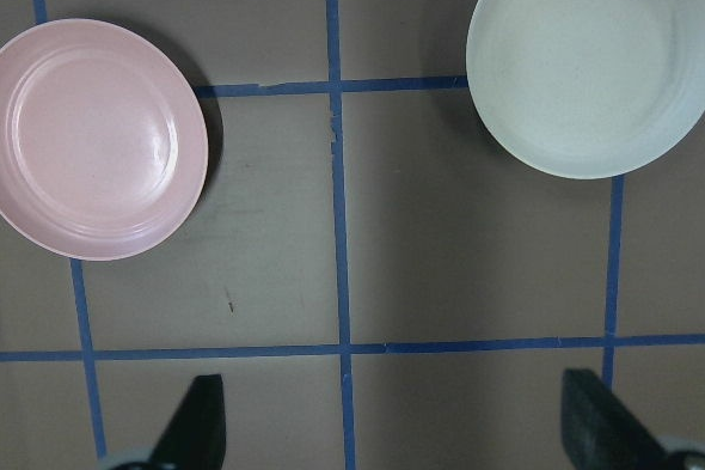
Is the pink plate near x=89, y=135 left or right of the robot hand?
left

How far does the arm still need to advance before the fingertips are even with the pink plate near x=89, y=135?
roughly 33.5 cm

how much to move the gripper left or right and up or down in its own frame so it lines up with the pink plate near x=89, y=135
left: 23.9 cm and up: 6.6 cm

